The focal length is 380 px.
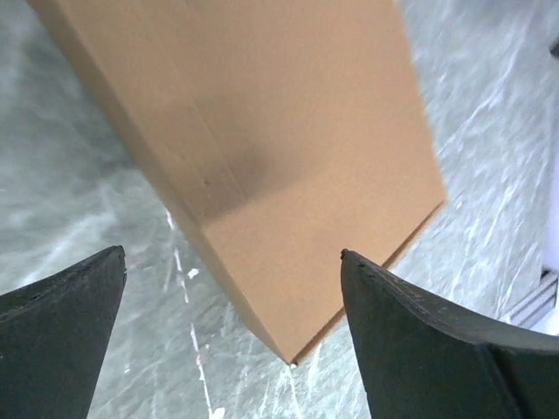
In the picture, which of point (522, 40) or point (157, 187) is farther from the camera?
point (522, 40)

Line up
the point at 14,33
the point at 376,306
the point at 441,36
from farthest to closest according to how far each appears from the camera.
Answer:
the point at 441,36
the point at 14,33
the point at 376,306

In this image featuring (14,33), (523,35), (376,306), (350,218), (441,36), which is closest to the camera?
(376,306)

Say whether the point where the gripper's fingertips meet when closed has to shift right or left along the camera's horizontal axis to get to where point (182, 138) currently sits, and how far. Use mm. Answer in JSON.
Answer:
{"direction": "left", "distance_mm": 26}

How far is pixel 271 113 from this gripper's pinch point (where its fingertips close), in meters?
0.086

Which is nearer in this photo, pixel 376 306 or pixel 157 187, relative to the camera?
pixel 376 306

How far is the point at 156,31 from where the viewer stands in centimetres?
15.6

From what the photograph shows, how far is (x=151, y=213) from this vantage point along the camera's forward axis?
23.1 cm

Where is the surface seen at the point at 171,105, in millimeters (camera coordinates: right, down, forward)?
(-48, -47, 165)

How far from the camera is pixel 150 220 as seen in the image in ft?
0.759

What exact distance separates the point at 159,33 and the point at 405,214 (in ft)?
0.681

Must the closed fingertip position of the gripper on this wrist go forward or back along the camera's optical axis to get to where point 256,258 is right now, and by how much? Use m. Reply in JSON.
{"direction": "forward", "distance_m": 0.061}

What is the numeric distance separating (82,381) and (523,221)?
0.619m

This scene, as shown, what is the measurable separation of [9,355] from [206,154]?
4.84 inches

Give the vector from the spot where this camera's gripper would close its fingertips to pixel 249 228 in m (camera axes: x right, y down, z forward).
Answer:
(0.003, -0.008, 0.055)

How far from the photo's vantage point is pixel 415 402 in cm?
8.7

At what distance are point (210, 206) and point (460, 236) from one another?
14.88 inches

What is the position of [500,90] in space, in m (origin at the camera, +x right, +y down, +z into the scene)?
(0.257, -0.139, 0.461)

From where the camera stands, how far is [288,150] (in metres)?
0.210

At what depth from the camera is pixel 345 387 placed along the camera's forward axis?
0.387 m

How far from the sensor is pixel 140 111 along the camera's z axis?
0.157 m

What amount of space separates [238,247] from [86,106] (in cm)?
11.3

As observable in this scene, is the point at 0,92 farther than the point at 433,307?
Yes

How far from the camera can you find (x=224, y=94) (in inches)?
7.09

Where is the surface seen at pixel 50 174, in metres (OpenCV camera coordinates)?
(-0.123, -0.019, 0.192)

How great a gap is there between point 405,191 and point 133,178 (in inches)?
7.40

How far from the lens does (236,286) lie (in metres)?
0.208
